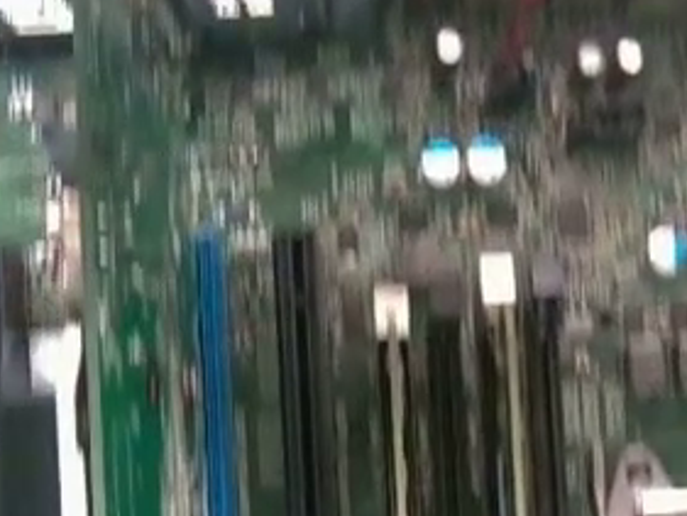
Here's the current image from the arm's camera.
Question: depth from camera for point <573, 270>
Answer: Roughly 20.2 centimetres.

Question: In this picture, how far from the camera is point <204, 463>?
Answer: Roughly 18.8 centimetres.

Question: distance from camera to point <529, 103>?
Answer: Roughly 20.7 centimetres.

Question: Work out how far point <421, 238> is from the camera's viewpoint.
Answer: Roughly 20.5 centimetres.

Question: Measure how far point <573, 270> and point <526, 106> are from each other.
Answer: Roughly 3.6 centimetres.

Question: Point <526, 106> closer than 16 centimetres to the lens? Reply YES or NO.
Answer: NO.

